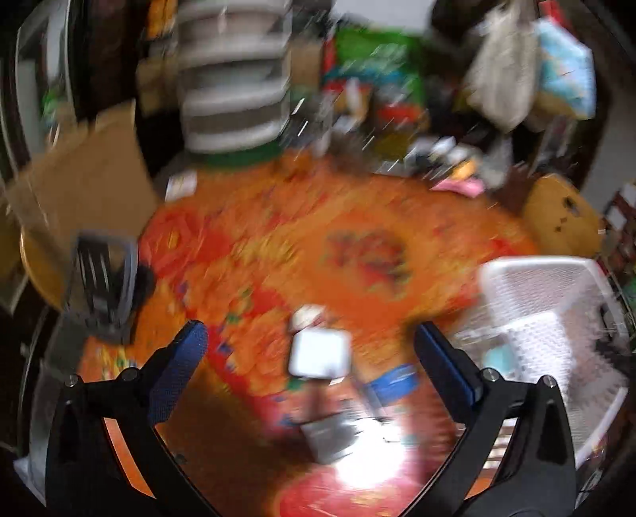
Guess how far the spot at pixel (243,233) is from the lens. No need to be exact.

0.37 m

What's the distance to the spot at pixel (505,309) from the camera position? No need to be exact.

0.14 m

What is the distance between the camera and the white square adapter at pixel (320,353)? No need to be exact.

0.21 m

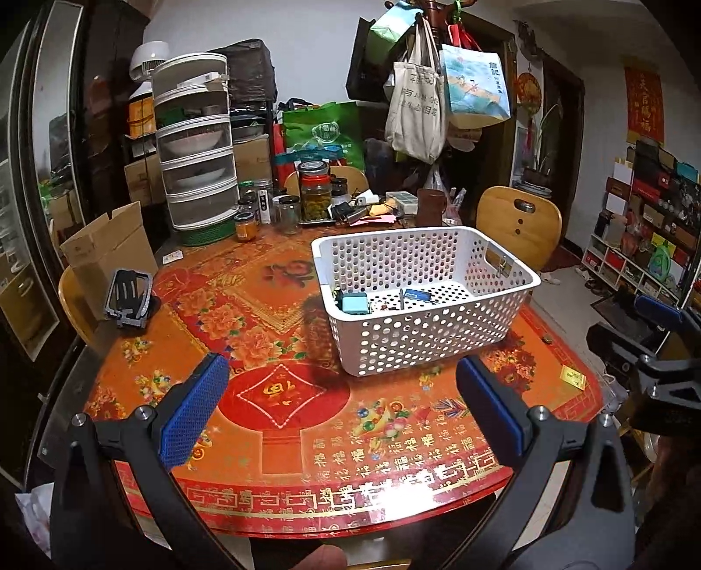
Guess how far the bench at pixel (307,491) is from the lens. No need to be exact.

0.22 m

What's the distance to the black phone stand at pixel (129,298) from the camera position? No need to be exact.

0.42 m

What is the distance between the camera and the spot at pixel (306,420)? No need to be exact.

0.30 m

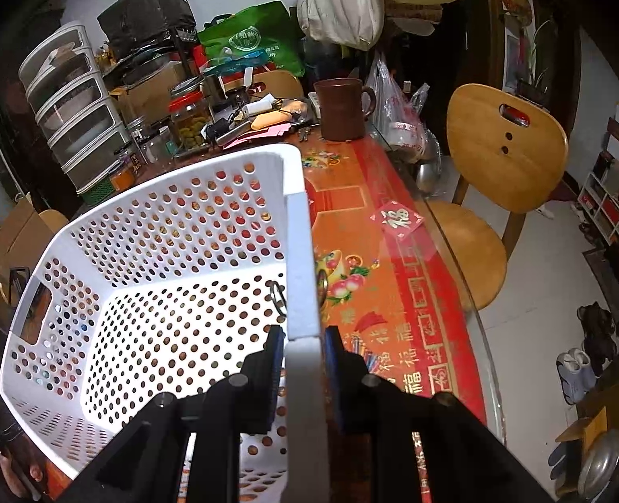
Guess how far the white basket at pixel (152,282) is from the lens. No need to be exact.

0.25 m

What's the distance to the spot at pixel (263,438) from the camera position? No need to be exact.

0.14 m

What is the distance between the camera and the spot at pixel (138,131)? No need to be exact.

0.49 m

